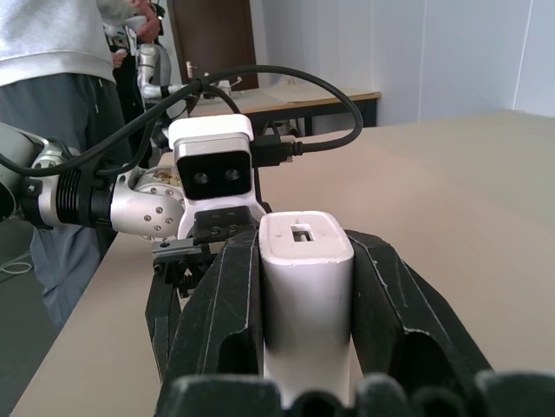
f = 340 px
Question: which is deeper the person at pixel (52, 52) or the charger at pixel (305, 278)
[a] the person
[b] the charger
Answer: a

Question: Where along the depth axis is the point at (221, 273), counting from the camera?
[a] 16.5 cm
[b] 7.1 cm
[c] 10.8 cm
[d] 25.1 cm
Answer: b

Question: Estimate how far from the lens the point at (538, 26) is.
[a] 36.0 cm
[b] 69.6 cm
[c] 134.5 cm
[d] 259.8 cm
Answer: b

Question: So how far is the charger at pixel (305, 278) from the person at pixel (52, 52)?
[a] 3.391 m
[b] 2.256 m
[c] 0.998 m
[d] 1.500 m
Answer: c

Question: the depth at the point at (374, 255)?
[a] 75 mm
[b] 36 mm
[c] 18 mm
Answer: a

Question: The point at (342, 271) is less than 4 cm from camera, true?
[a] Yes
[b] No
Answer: b

